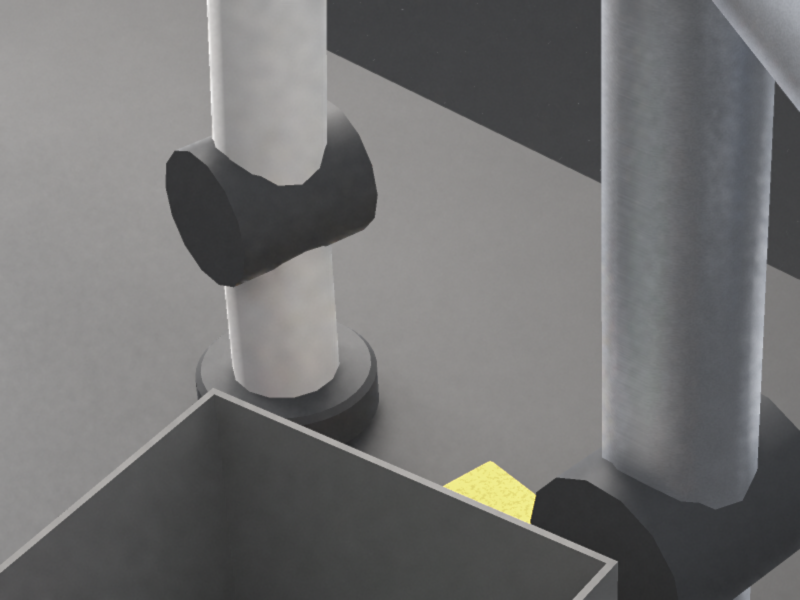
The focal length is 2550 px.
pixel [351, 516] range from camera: 1.38 m
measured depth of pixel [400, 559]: 1.37 m
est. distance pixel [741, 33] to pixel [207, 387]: 0.67 m
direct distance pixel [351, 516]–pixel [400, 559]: 0.04 m
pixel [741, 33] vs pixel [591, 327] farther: pixel [591, 327]
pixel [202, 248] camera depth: 1.63 m
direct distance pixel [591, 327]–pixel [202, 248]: 0.31 m
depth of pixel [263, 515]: 1.43 m
